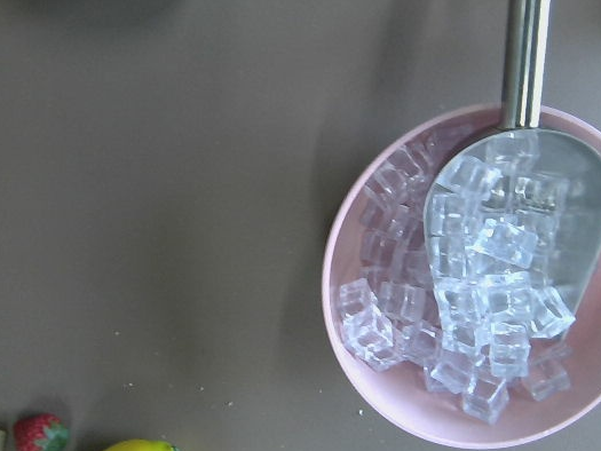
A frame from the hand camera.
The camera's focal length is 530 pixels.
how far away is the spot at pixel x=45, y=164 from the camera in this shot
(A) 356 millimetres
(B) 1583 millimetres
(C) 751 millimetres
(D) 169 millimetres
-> A
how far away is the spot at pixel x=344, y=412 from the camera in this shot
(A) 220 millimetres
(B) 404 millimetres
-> B
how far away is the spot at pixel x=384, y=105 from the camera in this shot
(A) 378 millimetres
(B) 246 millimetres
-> A
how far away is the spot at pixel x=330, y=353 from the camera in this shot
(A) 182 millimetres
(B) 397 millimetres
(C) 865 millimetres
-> B
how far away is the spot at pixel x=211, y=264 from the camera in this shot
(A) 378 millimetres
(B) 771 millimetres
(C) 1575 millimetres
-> A
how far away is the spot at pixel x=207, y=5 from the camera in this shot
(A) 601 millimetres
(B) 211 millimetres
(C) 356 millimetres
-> C
